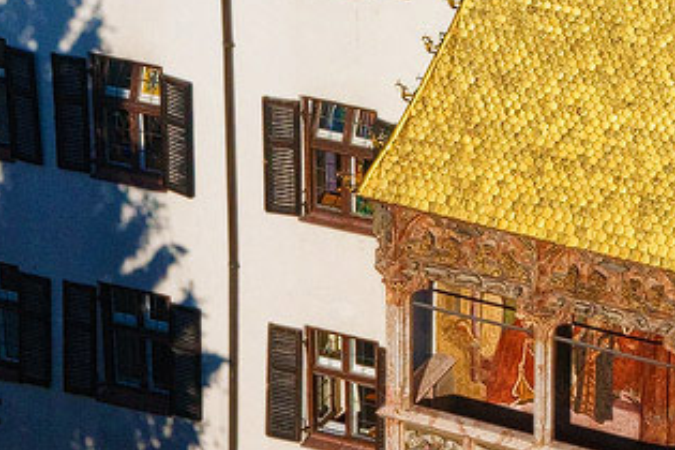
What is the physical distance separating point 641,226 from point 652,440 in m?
4.57

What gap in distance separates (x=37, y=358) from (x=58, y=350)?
14.8 inches

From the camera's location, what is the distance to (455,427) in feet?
147

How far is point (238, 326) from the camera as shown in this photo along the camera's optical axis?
49.5 meters

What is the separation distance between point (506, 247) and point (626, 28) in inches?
118

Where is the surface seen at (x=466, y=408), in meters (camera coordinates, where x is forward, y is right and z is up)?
(46.49, 1.67, -2.39)

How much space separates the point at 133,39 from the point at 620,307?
9352 millimetres

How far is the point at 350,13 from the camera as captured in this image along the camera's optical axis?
4676cm

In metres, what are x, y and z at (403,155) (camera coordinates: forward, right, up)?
(43.13, 0.80, 0.84)

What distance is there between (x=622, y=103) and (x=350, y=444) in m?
9.06

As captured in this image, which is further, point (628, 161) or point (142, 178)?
point (142, 178)

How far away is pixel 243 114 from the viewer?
158ft

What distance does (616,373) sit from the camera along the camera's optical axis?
45.7 metres

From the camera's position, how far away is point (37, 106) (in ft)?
163

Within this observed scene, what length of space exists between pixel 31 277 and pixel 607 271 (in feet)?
37.0

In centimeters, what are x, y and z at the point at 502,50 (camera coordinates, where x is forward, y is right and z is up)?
(4283, 198, 209)

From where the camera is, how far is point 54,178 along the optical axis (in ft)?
164

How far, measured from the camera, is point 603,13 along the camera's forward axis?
4251cm

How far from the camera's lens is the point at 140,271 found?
49.9 meters
